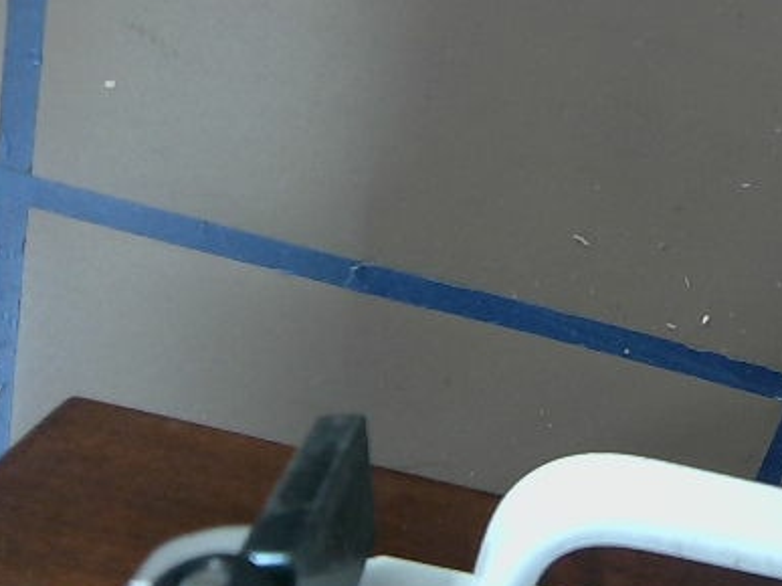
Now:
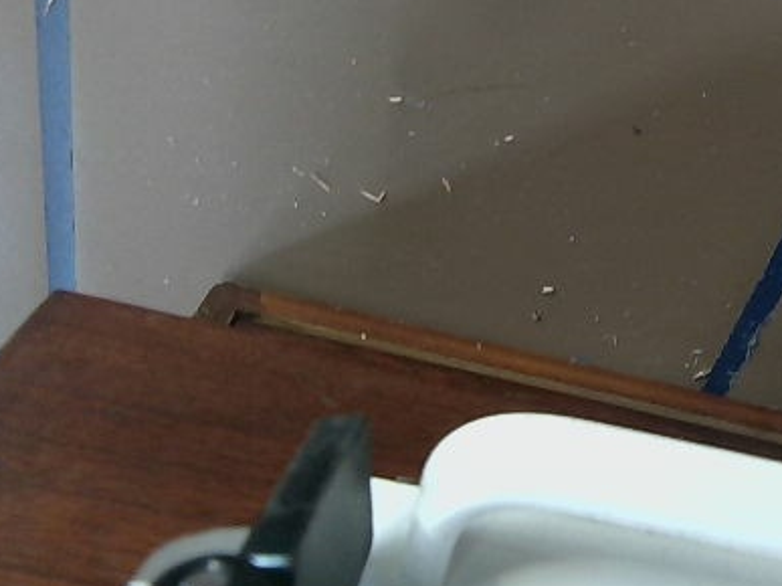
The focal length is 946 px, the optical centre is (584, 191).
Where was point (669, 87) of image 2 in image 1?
hidden
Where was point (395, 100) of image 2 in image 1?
hidden
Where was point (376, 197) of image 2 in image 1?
hidden
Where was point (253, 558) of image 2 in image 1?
on the gripper
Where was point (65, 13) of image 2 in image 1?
[8, 406]
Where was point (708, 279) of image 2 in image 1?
out of view
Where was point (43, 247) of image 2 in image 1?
out of view
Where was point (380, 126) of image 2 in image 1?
hidden
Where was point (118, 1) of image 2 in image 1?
[61, 395]
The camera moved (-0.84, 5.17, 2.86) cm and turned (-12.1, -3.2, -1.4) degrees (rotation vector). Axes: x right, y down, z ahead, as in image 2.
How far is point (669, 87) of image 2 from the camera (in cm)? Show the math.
In image 1: hidden, so can't triangulate
Depth by eye: about 27.7 cm
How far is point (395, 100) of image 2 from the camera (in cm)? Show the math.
In image 1: hidden, so can't triangulate
Depth by eye: about 28.6 cm
